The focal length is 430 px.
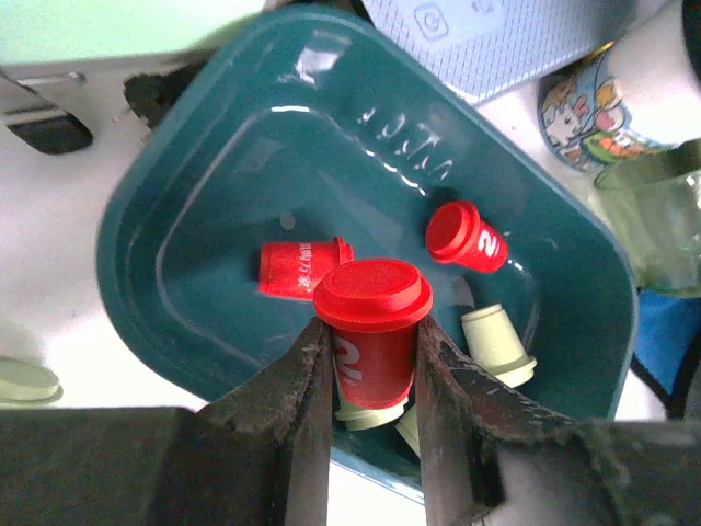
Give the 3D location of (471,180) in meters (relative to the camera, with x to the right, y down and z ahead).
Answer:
(0.065, -0.046, 0.234)

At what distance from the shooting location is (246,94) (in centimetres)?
19.6

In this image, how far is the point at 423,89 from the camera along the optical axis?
7.69 inches

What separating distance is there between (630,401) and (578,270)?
0.444 ft

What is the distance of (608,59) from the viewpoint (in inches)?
10.04

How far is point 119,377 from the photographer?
0.188 metres

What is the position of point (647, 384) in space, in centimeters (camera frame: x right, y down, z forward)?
(22.4, 9.0, 32.1)

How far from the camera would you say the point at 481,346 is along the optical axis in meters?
0.239

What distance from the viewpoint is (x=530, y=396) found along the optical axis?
25.5 centimetres

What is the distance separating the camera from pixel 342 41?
185 millimetres

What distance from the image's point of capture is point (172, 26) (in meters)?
0.157

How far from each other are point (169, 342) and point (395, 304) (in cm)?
9.5

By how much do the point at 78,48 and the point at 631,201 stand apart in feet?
1.007

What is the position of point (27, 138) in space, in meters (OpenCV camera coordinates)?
(-0.134, -0.052, 0.176)

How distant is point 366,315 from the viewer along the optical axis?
12.0cm

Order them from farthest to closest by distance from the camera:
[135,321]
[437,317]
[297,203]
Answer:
[437,317], [297,203], [135,321]

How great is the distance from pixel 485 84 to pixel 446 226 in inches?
3.06

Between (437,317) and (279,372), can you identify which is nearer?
(279,372)

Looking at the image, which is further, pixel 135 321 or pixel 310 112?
pixel 310 112

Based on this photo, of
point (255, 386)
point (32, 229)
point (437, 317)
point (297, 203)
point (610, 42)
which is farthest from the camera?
point (610, 42)

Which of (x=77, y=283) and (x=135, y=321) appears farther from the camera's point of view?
(x=77, y=283)

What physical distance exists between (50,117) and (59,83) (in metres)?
0.021
